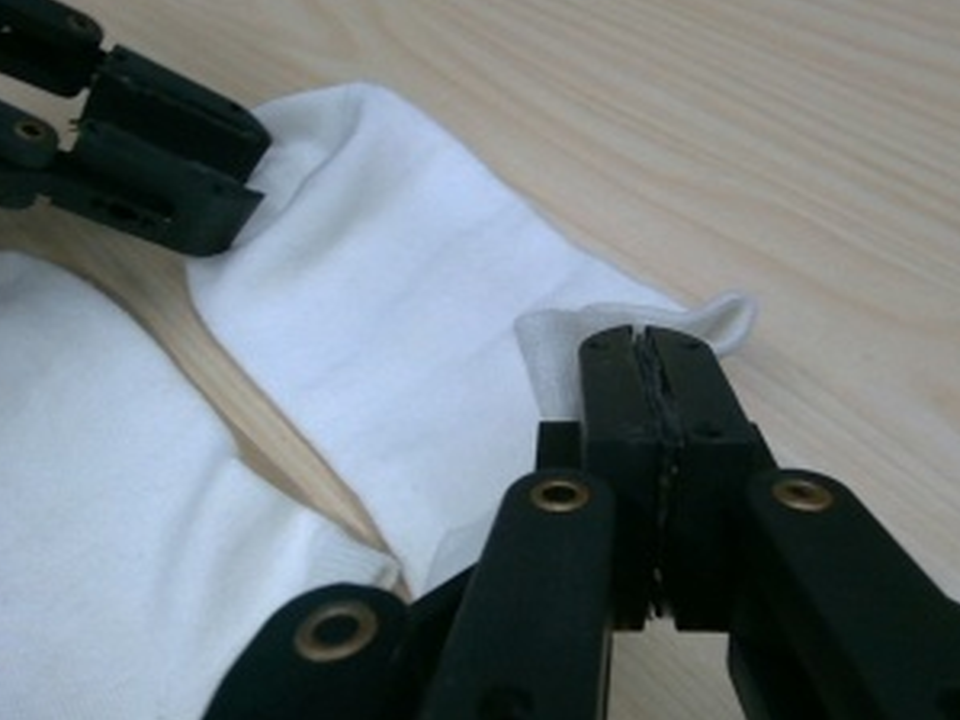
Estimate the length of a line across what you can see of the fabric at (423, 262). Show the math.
Real size ≈ 8.2 cm
Endpoints: (293, 415), (495, 178)
Size in the image = √((495 − 293)² + (415 − 178)²) = 311 px
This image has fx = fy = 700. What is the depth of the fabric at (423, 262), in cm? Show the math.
Depth = focal length × real size ÷ size in the image = 700 × 8.2 ÷ 311 = 18.5 cm
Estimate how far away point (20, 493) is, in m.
0.153
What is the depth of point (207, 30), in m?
0.243
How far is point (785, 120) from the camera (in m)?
0.206
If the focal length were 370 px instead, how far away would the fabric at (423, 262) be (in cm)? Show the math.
Depth = focal length × real size ÷ size in the image = 370 × 8.2 ÷ 311 = 9.8 cm
